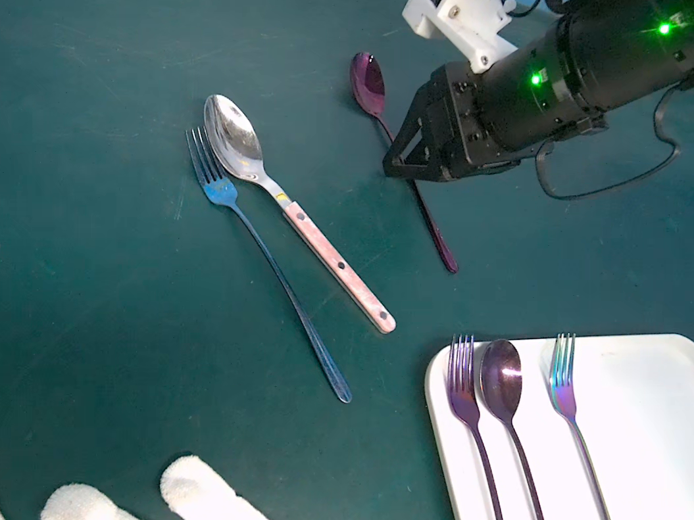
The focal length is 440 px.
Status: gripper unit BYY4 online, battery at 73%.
Question: Can you estimate how far the silver spoon at x=233, y=139 is from the dark spoon at x=501, y=382, in m?
Answer: 0.253

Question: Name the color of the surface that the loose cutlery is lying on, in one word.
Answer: Green

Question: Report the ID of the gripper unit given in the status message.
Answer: BYY4

Question: If you stretched a string from the white tray at x=692, y=440 straight to the rainbow fork at x=565, y=386, how long would it be, in m?
Answer: 0.132

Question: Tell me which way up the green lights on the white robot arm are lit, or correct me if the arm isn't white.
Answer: The arm with green lights is black.

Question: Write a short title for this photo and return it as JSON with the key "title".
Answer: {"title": "Robot Arm Among Colorful Cutlery"}

Question: Which has the larger depth value, pixel x=654, y=205 or the rainbow fork at x=565, y=386?
Answer: pixel x=654, y=205

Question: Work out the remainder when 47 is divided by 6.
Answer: The remainder is 5.

Question: what depth is pixel x=216, y=142 at
(in m)
Answer: 0.313

